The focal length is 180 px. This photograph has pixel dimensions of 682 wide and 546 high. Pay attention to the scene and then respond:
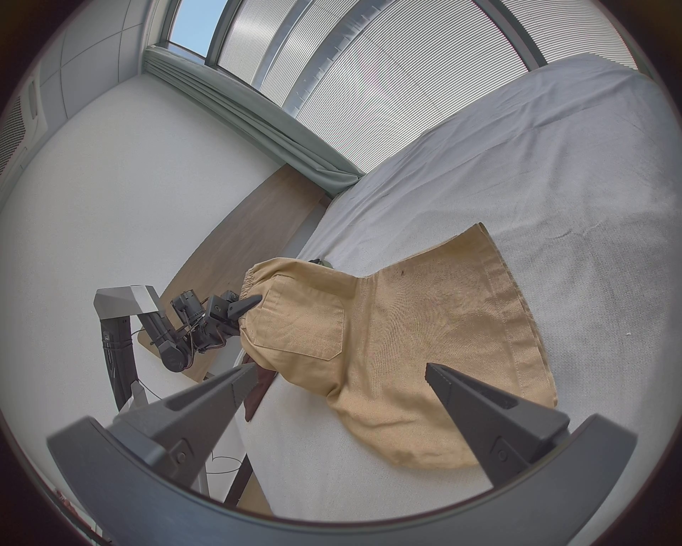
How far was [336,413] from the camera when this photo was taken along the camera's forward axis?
22.2 cm

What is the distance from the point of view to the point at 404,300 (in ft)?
0.859

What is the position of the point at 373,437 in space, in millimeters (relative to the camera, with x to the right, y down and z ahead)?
(37, 185, 163)

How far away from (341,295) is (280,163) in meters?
1.333

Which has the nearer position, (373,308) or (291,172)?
(373,308)

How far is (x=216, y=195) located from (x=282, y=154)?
53.0cm

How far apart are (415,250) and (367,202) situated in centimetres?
44.7

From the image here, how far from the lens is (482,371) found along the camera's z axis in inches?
5.09

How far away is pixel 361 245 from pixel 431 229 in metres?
0.222

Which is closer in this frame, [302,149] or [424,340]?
[424,340]

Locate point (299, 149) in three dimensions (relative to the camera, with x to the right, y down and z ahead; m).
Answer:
(-0.279, -0.849, 1.098)

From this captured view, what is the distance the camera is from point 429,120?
2.652 ft

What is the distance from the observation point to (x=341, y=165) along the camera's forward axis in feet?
3.830

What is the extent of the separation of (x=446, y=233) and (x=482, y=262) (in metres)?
0.103

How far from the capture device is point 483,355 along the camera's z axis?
0.137 meters

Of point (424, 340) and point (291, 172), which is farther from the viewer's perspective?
point (291, 172)

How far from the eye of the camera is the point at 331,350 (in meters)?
0.263

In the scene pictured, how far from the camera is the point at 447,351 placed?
6.71 inches

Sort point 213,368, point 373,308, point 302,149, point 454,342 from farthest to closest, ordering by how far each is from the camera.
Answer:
point 302,149 > point 213,368 > point 373,308 > point 454,342

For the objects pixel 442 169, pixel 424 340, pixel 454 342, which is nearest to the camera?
pixel 454 342

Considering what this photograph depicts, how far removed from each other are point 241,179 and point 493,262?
136.8 centimetres

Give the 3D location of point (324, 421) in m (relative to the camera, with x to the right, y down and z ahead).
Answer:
(-0.022, 0.216, 0.226)

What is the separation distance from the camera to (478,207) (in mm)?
243
